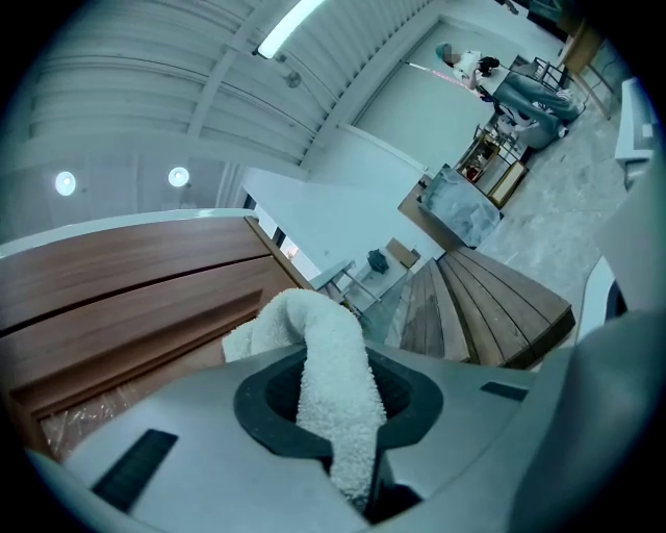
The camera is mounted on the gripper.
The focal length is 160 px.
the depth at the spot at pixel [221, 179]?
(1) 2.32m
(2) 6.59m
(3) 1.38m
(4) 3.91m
4
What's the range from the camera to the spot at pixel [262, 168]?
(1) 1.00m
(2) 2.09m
2
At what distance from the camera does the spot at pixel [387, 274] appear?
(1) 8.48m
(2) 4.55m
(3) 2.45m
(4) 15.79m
3
